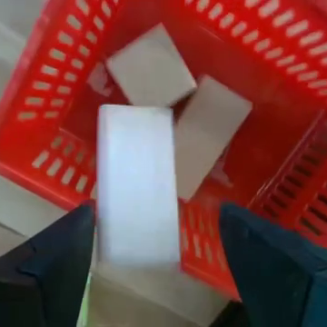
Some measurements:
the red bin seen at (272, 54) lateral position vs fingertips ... 58 millimetres right.
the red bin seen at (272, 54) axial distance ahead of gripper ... 58 millimetres.
